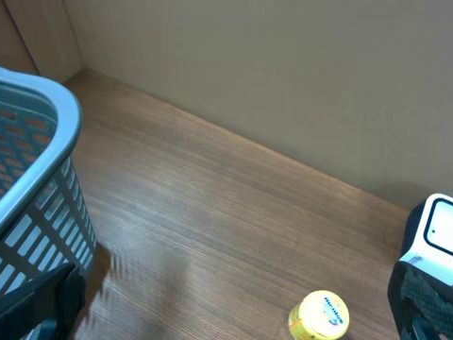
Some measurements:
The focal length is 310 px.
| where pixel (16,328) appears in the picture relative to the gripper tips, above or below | below |
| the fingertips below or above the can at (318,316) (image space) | above |
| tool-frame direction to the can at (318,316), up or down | down |
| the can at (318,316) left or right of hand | right |
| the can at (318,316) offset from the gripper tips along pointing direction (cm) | 18 |
